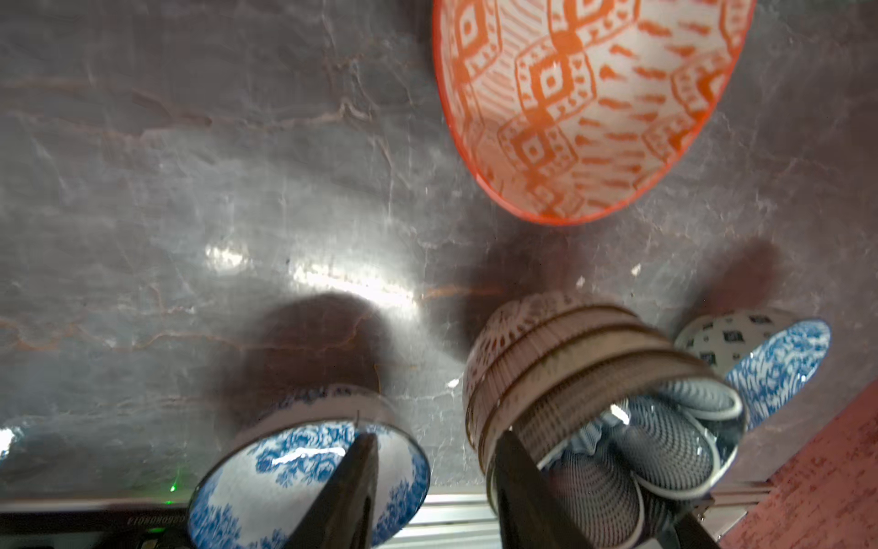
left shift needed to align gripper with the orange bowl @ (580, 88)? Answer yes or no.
no
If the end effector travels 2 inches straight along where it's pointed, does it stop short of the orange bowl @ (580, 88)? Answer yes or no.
yes
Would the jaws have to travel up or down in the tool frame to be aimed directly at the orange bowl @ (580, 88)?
up
